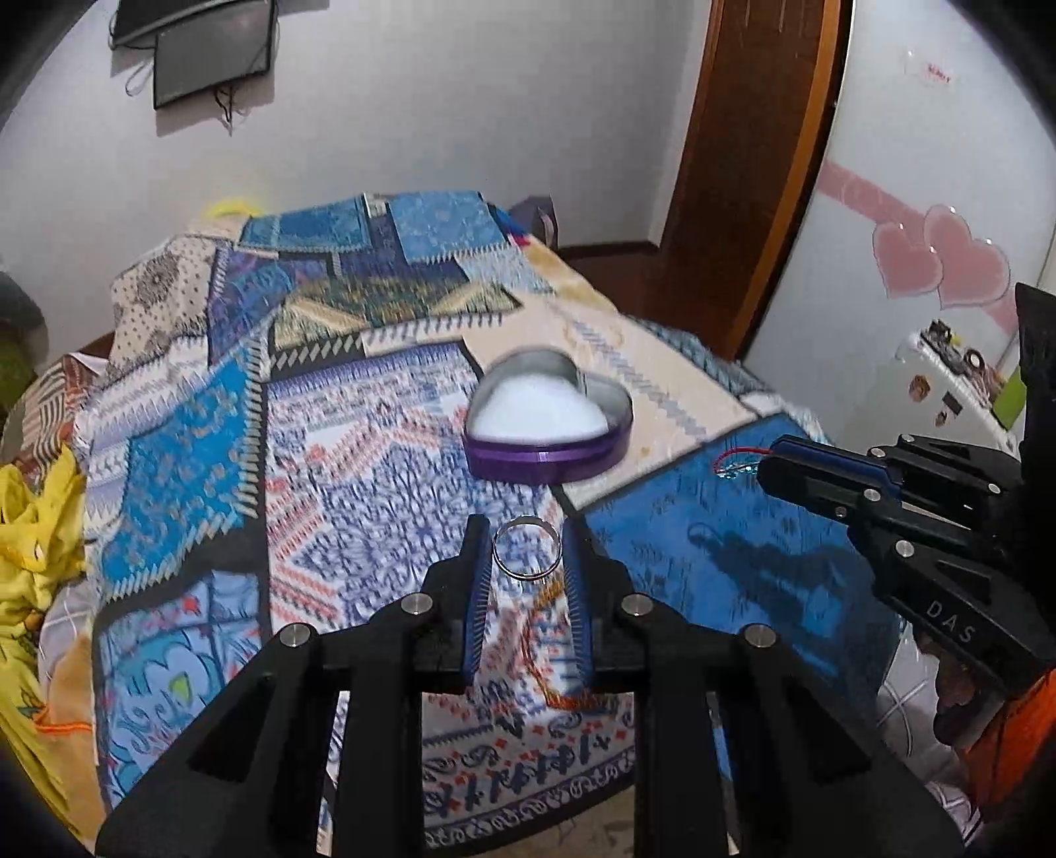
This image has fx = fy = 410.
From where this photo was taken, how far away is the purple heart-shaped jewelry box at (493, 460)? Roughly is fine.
The camera is 23 cm from the purple heart-shaped jewelry box at (493, 460).
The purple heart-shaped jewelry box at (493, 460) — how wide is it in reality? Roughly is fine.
Around 10 cm, I'd say.
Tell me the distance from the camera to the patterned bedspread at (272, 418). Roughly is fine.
That's 26 cm.
